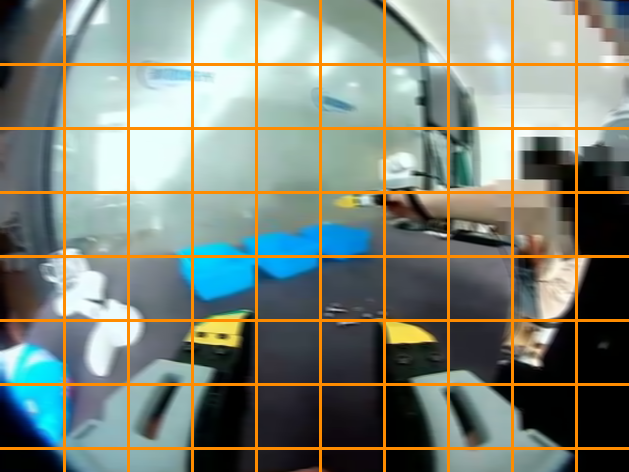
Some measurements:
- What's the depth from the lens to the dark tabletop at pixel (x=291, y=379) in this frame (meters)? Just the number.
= 0.197
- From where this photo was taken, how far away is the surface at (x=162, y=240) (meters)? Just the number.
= 0.540
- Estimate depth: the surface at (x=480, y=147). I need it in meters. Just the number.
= 2.497
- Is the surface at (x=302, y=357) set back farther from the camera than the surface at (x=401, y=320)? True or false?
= False.
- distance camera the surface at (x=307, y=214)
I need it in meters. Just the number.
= 0.864
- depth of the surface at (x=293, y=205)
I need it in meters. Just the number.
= 0.813
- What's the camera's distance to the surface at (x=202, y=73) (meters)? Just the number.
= 0.483
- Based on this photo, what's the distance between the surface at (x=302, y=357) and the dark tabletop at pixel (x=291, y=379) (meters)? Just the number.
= 0.038
